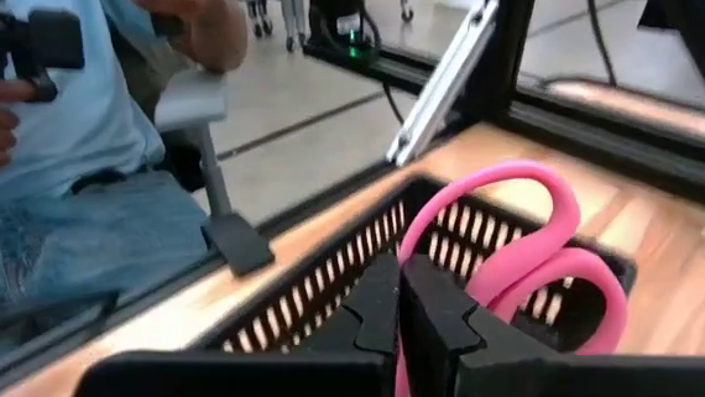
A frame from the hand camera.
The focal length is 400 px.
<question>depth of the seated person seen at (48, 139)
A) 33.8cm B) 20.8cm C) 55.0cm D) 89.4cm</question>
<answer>C</answer>
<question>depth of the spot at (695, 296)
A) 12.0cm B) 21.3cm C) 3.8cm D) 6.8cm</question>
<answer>B</answer>
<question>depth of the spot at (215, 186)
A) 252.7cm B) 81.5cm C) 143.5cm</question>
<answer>B</answer>
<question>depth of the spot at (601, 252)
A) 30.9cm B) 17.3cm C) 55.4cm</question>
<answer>B</answer>
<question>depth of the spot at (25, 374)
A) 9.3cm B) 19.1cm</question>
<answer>B</answer>
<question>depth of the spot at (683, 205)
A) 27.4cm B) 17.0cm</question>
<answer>A</answer>
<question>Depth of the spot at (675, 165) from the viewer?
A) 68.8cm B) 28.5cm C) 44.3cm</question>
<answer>B</answer>
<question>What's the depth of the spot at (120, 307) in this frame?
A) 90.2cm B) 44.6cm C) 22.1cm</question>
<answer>C</answer>
